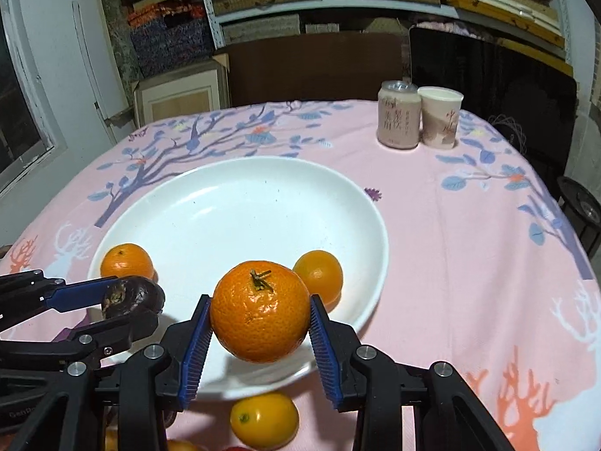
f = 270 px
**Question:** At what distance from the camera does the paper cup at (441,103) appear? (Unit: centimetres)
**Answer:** Roughly 27.2 centimetres from the viewpoint.

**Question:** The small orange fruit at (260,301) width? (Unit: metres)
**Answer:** Just about 0.041 metres.

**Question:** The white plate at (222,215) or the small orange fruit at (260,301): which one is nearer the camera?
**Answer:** The small orange fruit, I think.

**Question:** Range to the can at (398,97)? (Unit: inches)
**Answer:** I'd estimate 11.4 inches.

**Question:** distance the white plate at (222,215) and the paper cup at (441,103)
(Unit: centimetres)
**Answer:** approx 32.9 centimetres

